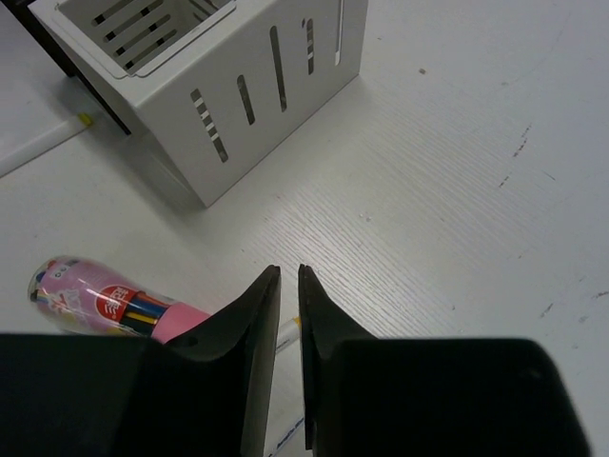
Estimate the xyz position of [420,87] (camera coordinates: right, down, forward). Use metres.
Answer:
(0.105, -0.134, 0.338)

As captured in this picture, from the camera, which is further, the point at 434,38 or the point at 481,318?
the point at 434,38

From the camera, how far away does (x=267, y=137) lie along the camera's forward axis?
0.986ft

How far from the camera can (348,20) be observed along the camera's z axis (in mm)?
274

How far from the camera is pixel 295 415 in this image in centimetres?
24.9

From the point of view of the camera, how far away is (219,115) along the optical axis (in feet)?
0.782

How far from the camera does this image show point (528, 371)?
0.107ft

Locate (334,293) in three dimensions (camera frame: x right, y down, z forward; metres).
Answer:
(0.022, 0.044, 0.277)

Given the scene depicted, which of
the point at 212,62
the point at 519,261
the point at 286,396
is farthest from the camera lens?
the point at 519,261

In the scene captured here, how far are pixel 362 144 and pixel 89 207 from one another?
237 millimetres

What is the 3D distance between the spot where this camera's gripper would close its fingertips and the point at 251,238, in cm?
15.1

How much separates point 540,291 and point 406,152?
0.483 ft

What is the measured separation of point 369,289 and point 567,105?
0.243 meters

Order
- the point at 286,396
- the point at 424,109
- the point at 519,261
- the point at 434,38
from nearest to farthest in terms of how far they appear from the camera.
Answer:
the point at 286,396
the point at 519,261
the point at 424,109
the point at 434,38

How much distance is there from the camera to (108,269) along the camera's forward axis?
26.2 cm

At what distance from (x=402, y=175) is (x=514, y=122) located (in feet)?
0.368

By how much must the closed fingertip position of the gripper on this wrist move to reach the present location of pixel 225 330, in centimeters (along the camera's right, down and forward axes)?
(-1.2, 0.5, -6.6)

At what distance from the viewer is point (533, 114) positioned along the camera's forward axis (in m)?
0.322

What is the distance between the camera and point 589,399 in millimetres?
244

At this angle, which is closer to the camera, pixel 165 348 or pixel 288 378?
pixel 165 348

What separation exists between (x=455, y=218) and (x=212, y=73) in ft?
0.673

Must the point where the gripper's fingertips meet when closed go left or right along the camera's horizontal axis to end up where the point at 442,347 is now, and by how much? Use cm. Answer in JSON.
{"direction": "right", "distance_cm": 1.9}

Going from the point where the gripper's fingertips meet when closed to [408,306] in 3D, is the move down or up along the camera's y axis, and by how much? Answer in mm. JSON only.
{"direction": "down", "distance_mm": 36}

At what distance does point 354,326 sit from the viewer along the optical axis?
8.8 centimetres

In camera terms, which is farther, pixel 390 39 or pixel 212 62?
pixel 390 39

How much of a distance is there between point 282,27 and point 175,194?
0.159m

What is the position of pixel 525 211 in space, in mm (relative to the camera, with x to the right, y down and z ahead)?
(174, -18, 291)
